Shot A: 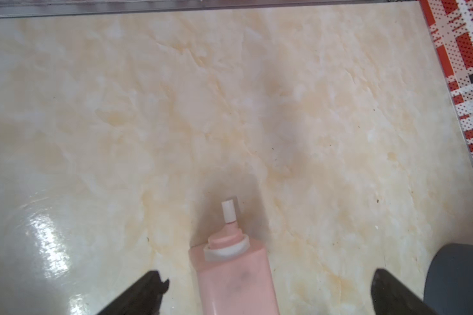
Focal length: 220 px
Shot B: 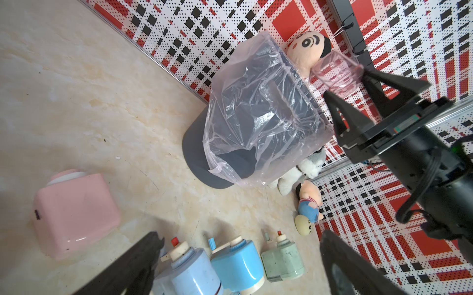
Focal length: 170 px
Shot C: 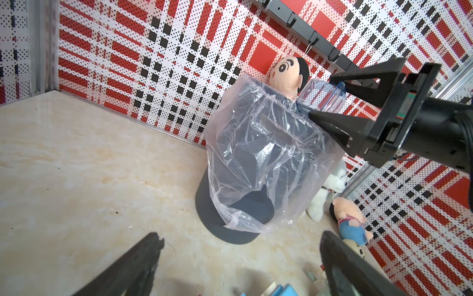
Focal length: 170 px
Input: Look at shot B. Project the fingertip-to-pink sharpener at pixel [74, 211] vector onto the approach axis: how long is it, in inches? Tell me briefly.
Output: About 2.2 inches along the axis.
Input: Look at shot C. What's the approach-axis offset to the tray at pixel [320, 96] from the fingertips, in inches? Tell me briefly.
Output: About 7.1 inches, forward only.
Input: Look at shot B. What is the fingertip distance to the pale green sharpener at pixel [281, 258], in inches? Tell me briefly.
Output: Around 14.5 inches, I'd say.
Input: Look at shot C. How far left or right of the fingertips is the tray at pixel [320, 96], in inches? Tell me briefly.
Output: Best guess: 4.6 inches to the right.
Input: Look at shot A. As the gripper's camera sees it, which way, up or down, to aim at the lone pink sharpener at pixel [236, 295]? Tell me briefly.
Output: Down in the wrist-cam view.
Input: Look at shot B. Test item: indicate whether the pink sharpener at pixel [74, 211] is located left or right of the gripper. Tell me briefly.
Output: Left, I think.
